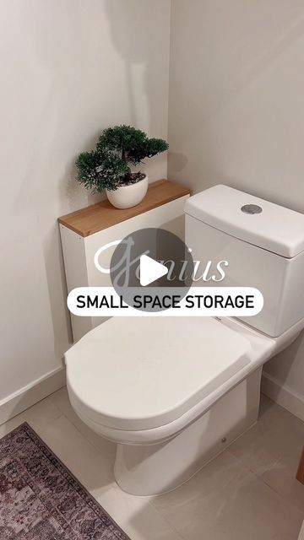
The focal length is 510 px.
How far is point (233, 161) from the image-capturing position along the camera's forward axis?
1529mm

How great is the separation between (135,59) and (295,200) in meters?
0.62

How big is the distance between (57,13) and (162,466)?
1227 millimetres

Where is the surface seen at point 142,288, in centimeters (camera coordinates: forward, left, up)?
(175, 3, -6)

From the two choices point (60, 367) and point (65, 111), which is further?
point (60, 367)

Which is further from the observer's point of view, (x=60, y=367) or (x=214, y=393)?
(x=60, y=367)

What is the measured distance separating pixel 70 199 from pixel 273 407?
97 centimetres

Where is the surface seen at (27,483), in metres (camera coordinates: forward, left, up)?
(1.50, 0.37, -0.63)

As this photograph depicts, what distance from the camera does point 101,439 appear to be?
1.62m

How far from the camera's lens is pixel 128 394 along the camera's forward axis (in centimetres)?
121

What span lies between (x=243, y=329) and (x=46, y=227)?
645 mm

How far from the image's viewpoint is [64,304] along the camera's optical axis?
1684 millimetres

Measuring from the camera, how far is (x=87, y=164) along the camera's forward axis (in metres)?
1.42

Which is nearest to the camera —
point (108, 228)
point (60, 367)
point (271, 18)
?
point (271, 18)

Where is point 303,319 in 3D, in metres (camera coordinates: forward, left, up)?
(1.48, -0.44, -0.14)

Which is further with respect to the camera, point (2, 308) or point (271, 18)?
point (2, 308)

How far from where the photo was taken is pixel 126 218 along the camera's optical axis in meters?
1.54

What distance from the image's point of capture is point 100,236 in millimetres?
1492

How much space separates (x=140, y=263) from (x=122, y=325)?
1.15ft

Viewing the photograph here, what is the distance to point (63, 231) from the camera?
1.52 m

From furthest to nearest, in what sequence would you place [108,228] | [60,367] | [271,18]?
[60,367]
[108,228]
[271,18]

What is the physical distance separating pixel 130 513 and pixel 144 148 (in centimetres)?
105

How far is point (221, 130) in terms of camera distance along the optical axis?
1.52m
